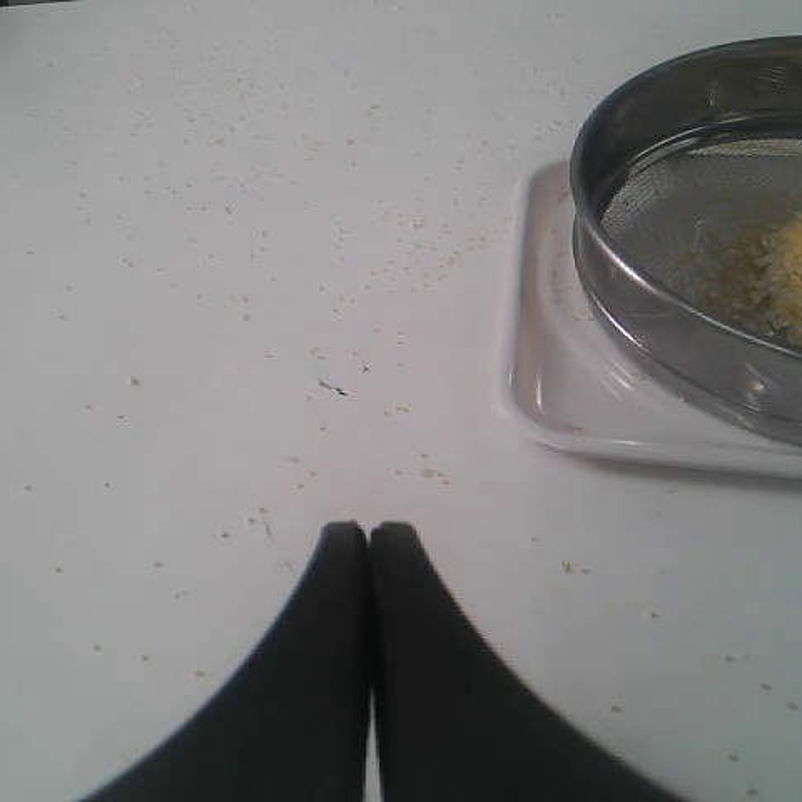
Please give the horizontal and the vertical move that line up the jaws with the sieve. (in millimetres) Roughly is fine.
Right by 171 millimetres / up by 27 millimetres.
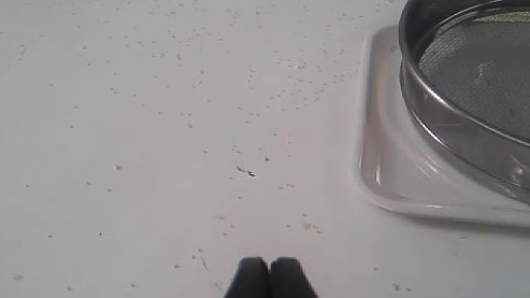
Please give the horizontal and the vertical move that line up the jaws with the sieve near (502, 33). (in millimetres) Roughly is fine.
Right by 178 millimetres / up by 17 millimetres.
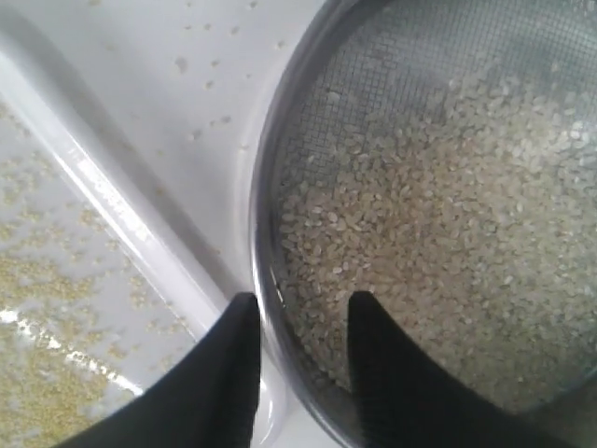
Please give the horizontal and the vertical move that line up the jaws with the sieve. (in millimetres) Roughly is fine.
Right by 28 millimetres / up by 59 millimetres.
